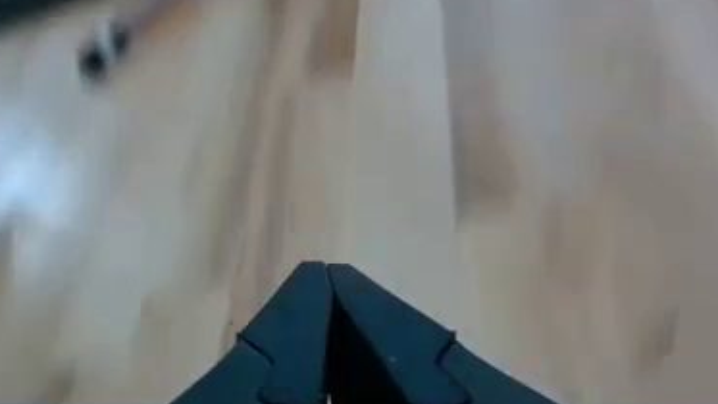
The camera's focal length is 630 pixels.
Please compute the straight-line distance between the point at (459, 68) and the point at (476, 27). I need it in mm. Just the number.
29
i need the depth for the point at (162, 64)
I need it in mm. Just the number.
396
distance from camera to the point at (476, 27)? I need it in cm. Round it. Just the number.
31
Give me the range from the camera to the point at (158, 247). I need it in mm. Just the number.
281
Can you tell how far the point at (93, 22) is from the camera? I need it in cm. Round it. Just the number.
49
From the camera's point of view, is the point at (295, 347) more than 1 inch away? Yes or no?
Yes
